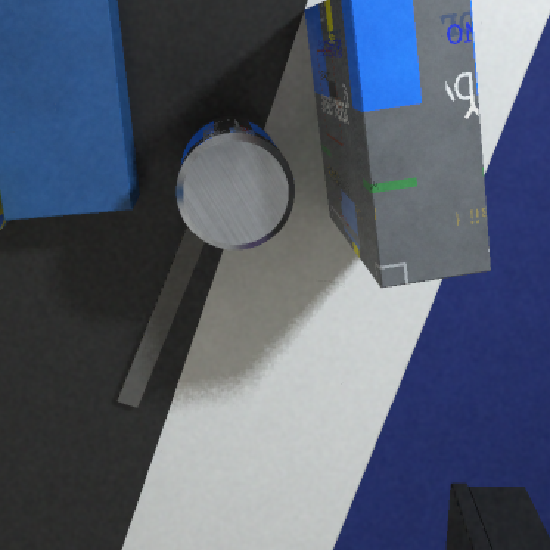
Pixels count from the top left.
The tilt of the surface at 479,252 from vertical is 89°.
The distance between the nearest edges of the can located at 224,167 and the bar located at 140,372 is 0.02 meters.
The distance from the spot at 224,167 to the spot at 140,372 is 0.21 meters.
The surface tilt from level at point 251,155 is 0°.
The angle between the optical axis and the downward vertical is 16°.
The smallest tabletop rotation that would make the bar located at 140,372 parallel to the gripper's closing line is 67°.
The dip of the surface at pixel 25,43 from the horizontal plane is 0°.
